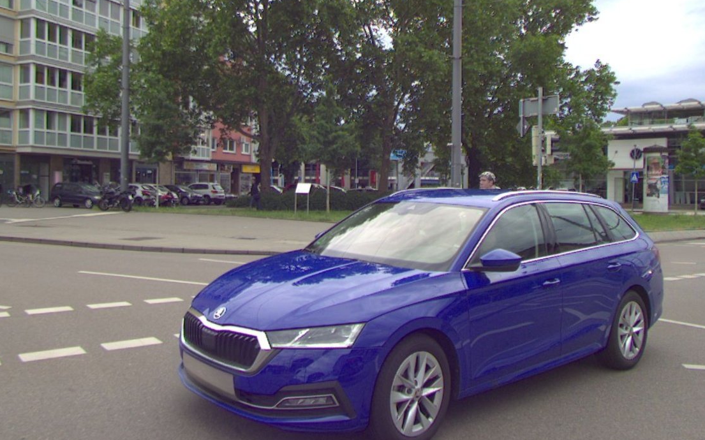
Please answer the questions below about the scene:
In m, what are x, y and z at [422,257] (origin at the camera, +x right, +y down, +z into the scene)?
(0.45, 0.24, 4.30)

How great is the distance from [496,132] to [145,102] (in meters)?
21.7

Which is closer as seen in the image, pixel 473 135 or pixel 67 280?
pixel 67 280

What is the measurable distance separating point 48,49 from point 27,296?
35.8 m

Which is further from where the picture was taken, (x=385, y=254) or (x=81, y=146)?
(x=81, y=146)

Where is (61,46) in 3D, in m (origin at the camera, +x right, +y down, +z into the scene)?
(-18.81, -10.82, 38.98)

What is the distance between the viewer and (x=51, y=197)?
120 ft

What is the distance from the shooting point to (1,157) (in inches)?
1450

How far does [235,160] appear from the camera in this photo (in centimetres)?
6068

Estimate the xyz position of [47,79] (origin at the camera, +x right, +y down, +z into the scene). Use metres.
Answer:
(-20.09, -8.91, 39.72)

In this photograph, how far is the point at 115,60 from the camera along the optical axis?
35487mm

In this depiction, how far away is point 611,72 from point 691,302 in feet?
128

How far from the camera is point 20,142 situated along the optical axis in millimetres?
37439

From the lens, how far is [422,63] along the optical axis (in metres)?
32.7

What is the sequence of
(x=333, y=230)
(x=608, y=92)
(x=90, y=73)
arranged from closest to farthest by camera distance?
1. (x=333, y=230)
2. (x=90, y=73)
3. (x=608, y=92)

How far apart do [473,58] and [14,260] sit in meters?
31.2

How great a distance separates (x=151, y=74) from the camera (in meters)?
36.2

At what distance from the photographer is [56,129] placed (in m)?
38.9

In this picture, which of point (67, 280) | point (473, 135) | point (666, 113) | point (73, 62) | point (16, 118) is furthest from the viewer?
point (666, 113)

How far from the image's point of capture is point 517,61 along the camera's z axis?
40.5m

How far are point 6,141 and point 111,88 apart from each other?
9.05 m

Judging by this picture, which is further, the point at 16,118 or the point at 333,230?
the point at 16,118

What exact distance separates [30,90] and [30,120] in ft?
5.84
